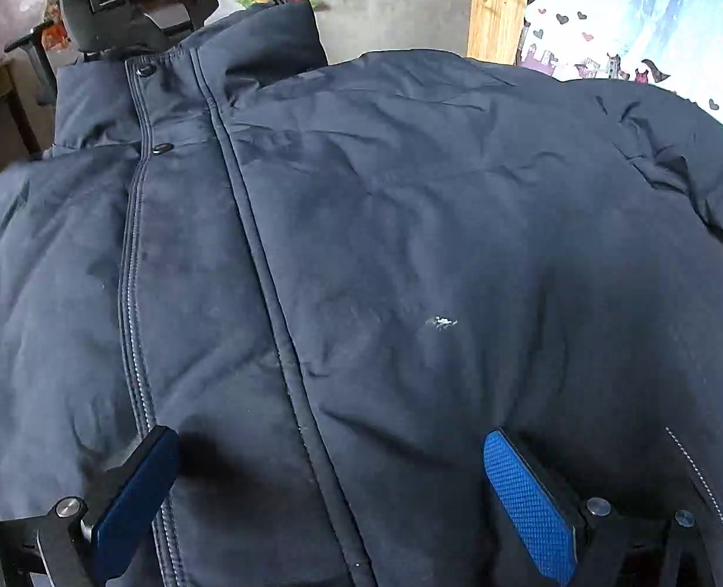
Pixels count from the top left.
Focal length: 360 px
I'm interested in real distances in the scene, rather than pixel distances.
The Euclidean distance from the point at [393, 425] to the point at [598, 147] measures 17.9 centimeters.
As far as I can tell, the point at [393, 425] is 9.9 centimeters from the camera.
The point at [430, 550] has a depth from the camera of 8.1 centimeters.
